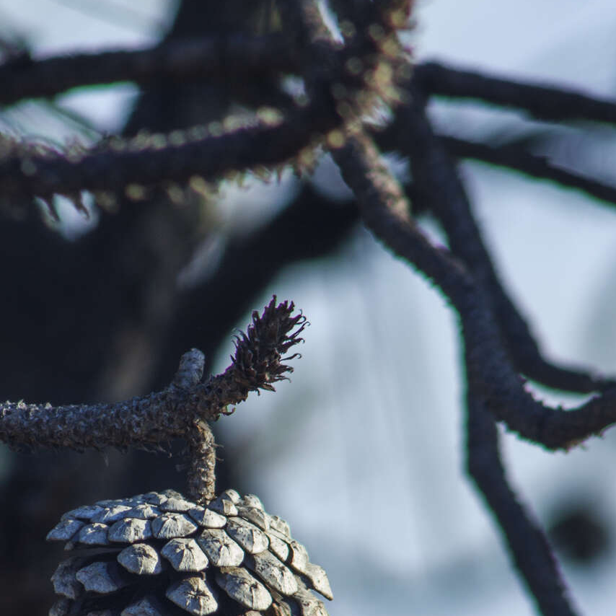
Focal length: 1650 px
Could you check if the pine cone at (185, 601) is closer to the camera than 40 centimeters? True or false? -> True
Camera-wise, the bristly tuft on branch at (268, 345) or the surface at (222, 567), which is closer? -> The bristly tuft on branch at (268, 345)
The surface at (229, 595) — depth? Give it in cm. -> 33.1 centimeters
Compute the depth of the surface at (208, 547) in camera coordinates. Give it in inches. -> 13.0 inches
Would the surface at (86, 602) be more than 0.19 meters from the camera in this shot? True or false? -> True
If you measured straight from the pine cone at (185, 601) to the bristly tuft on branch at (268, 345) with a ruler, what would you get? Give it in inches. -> 2.3 inches
